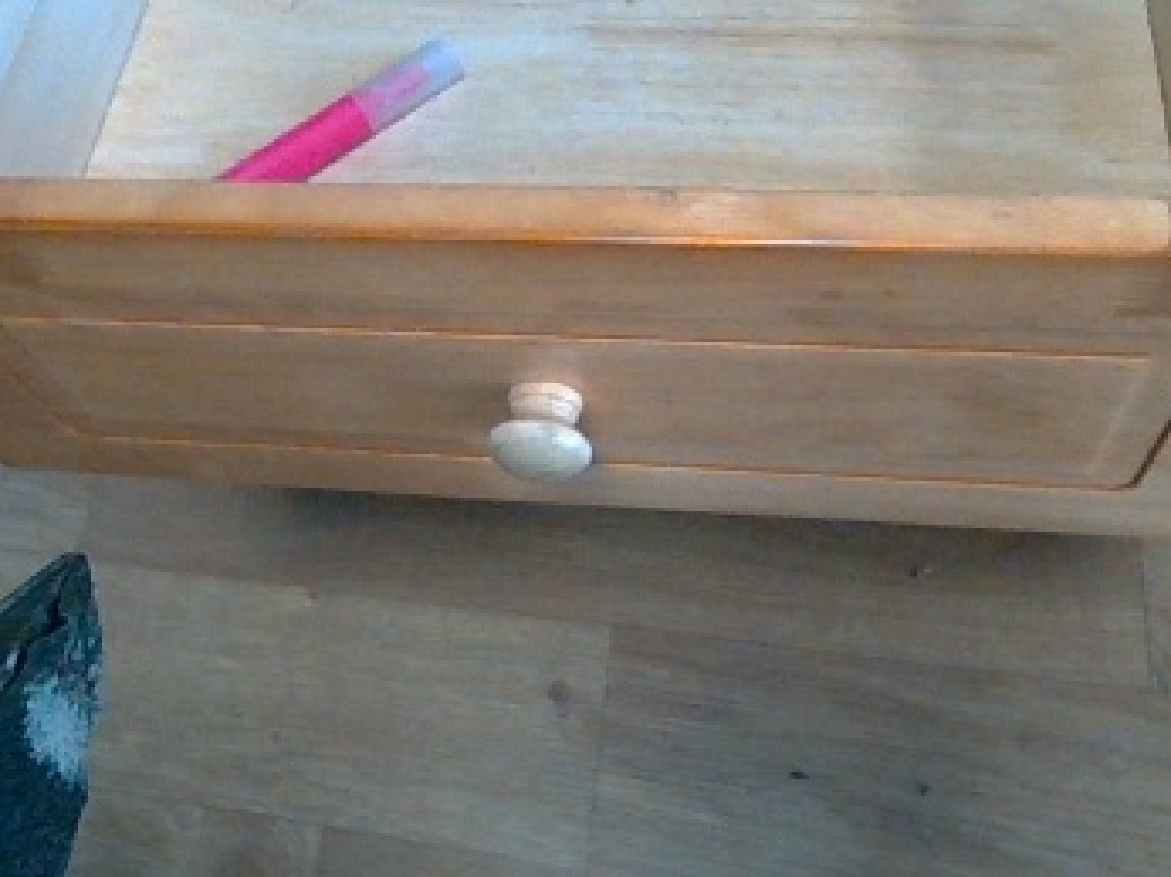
The direct distance between the round knob @ x=536, y=448 and the drawer @ x=874, y=154 works out to 6 inches.
The camera sees the pink marker at a depth of 17 inches.
